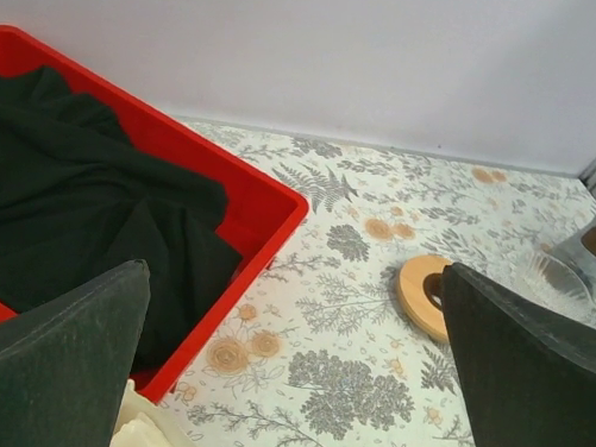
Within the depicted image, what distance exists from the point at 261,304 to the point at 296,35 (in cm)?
36.9

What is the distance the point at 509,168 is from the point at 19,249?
2.627 feet

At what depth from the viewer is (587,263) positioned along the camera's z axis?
0.681 meters

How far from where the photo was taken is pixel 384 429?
486mm

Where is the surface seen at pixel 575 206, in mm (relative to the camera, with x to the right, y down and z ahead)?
(495, -31, 901)

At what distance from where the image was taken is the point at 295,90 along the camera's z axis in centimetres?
74.4

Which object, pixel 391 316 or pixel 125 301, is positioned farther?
pixel 391 316

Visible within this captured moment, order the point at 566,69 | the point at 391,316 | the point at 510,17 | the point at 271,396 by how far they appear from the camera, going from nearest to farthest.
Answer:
1. the point at 271,396
2. the point at 391,316
3. the point at 510,17
4. the point at 566,69

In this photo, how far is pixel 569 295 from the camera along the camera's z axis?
2.351 feet

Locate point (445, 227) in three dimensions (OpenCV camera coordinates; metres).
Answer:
(0.213, 0.006, 0.735)

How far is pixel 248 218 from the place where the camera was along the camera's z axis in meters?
0.593

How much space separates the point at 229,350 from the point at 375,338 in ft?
0.533

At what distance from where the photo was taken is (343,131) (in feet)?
2.670

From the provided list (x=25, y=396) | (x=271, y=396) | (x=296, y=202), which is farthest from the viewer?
(x=296, y=202)

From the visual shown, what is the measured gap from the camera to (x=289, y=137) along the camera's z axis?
76.8 cm

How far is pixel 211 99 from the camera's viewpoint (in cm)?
73.1

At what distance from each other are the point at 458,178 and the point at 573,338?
0.787m

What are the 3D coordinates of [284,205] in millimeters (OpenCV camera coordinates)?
(-14, -20, 561)

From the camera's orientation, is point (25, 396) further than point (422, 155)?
No

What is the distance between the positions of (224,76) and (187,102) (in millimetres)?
68

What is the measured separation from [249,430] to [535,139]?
0.739 m

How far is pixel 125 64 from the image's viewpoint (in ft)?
2.197

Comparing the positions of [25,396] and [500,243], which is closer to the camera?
[25,396]
